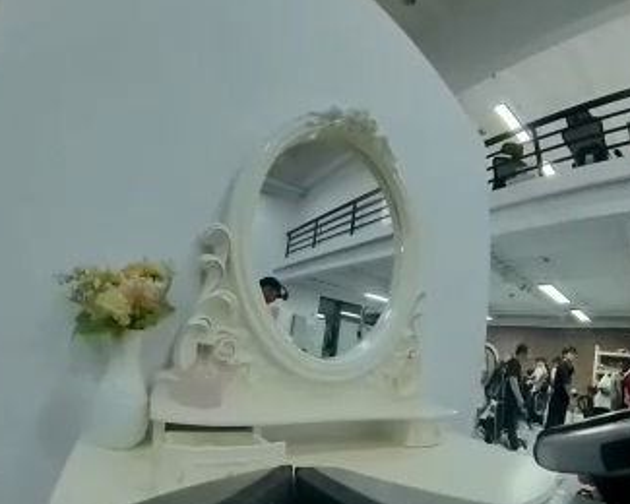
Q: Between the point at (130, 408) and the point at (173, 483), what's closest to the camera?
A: The point at (173, 483)
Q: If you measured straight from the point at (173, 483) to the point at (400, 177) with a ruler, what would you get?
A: Approx. 33.9 inches
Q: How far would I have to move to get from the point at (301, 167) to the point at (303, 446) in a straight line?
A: Approx. 25.3 inches
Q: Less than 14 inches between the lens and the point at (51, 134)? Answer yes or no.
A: No
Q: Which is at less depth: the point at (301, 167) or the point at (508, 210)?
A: The point at (301, 167)
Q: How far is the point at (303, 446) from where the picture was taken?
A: Approx. 20.0 inches
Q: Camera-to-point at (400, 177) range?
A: Approx. 33.1 inches
